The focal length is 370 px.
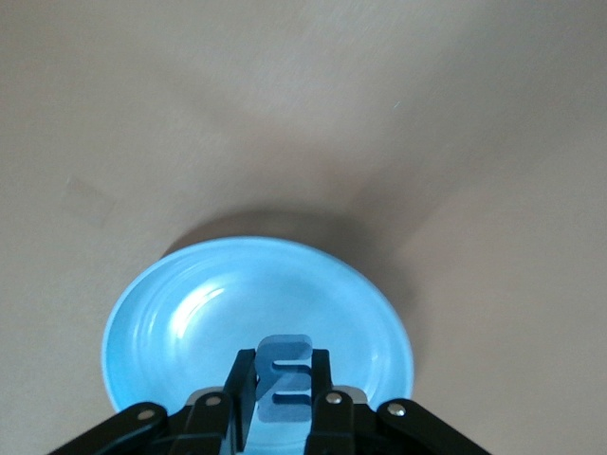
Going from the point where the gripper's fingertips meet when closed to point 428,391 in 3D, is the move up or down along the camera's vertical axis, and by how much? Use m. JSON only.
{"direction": "down", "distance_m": 0.053}

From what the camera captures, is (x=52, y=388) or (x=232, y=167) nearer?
(x=232, y=167)

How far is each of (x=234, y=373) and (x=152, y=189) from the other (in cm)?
13.1

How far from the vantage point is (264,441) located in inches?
10.75

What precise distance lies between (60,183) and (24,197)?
26mm

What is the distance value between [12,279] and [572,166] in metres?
0.357

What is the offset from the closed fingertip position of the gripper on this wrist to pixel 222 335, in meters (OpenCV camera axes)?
(-0.046, 0.008, 0.083)

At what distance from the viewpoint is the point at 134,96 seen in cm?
20.4

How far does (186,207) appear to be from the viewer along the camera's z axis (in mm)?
223

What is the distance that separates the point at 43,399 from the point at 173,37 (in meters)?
0.276

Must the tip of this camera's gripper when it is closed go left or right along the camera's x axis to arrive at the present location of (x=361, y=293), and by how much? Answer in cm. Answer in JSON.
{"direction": "right", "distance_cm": 4.4}

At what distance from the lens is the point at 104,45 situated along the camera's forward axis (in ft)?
0.642

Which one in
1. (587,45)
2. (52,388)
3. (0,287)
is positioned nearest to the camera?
(587,45)

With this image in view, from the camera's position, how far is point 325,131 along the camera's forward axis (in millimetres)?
207

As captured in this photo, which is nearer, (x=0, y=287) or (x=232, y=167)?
(x=232, y=167)

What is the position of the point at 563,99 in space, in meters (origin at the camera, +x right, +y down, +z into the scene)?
(0.139, -0.072, 0.197)

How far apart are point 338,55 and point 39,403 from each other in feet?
1.065

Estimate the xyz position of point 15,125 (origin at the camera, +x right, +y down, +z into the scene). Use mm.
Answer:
(-168, -61, 211)

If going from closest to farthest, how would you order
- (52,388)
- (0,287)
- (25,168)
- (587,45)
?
(587,45), (25,168), (0,287), (52,388)

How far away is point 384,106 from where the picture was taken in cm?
20.2

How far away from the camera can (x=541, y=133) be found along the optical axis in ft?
0.666

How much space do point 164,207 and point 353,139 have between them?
0.120 m

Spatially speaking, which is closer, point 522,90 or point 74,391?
point 522,90

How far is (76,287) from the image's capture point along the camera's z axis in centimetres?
24.4

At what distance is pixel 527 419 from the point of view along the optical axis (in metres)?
0.267

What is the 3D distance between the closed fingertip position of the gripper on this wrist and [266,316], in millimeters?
79

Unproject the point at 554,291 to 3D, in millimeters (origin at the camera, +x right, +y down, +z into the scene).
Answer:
(159, 38, 234)
